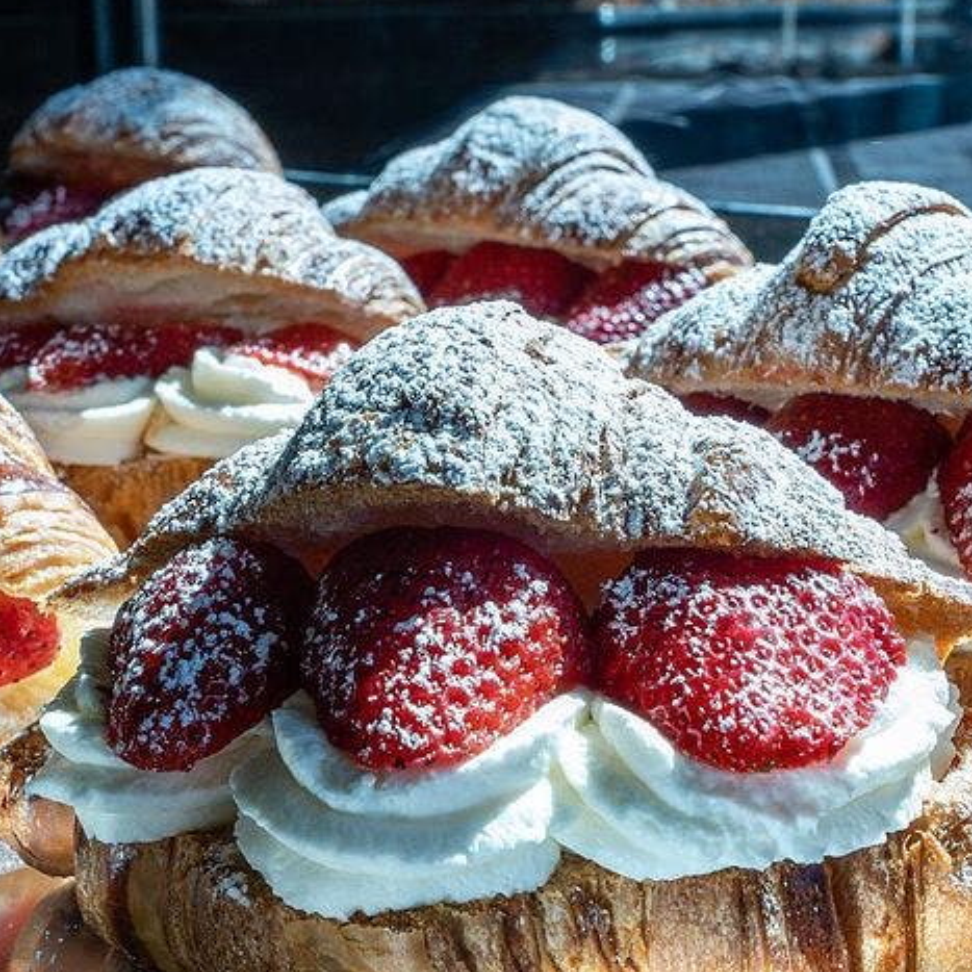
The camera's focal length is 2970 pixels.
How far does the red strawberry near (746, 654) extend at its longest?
approx. 1.5 in
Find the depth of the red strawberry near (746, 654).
approx. 14.7 in
